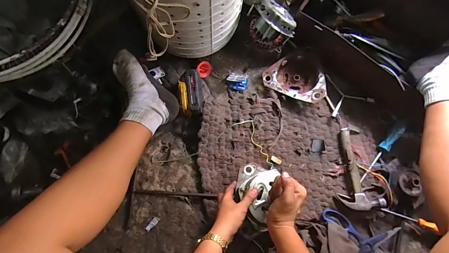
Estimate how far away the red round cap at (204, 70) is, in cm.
71.1
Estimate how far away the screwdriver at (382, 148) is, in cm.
63.2
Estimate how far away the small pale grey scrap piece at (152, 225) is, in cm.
63.5
